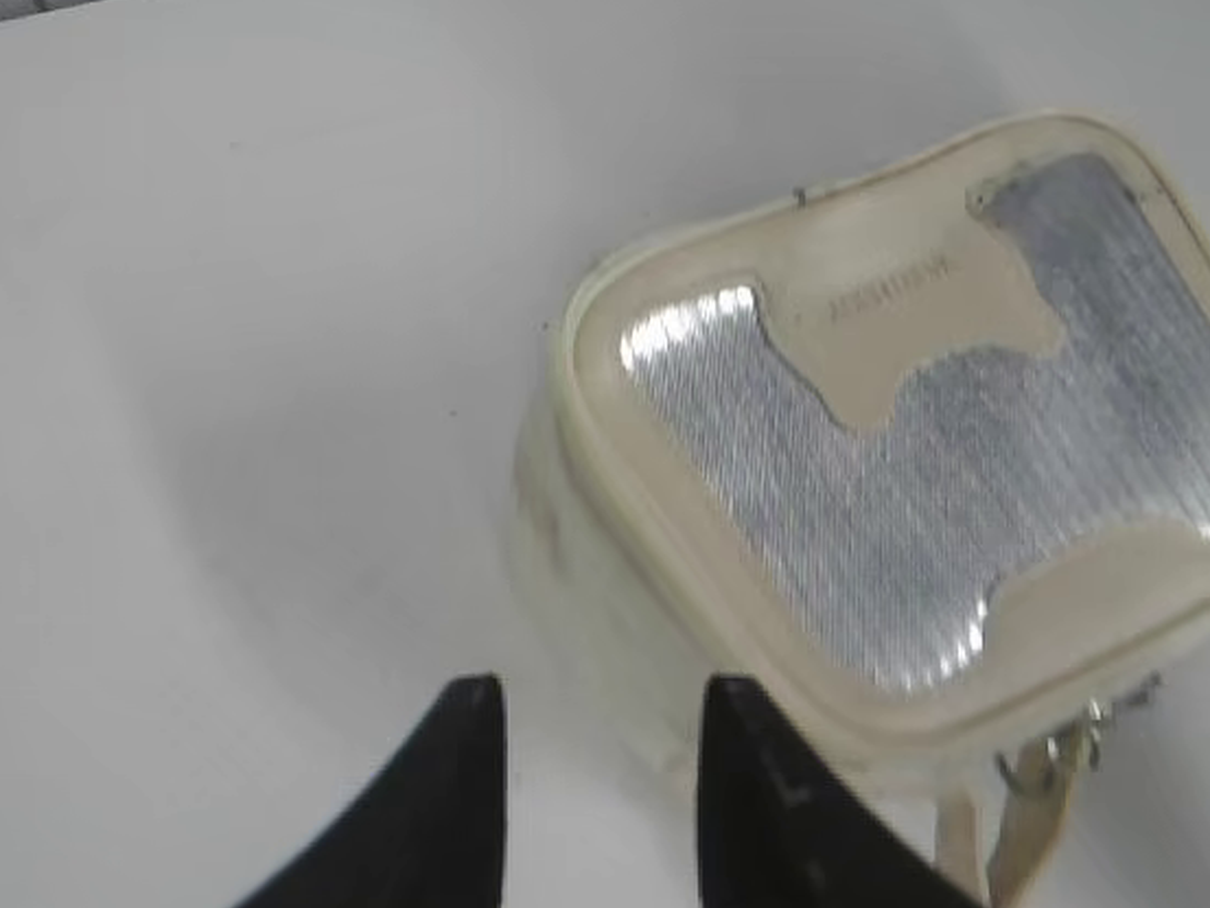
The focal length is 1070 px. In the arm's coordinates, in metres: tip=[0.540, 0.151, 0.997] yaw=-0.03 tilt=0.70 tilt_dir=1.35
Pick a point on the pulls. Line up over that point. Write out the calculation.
Pulls: pixel (1077, 740)
Where the gripper would land: (474, 803)
Gap right in the picture ≈ 0.198 m
Gap up in the picture ≈ 0.023 m
Picture right, in the arm's axes = (cos(yaw), sin(yaw)) = (cos(-0.03), sin(-0.03)) = (1.000, -0.030)
Picture up, in the arm's axes = (-sin(yaw), cos(yaw)) = (0.030, 1.000)
Move = gap right * picture right + gap up * picture up = 0.198 * (1.000, -0.030) + 0.023 * (0.030, 1.000) = (0.199, 0.017) m
Target = tip + move = (0.540, 0.151) + (0.199, 0.017) = (0.739, 0.168) m
Length of the move = sqrt(0.199^2 + 0.017^2) = 0.200 m
Lined up before the move (within 0.02 m)? 0.200 >= 0.02, so no
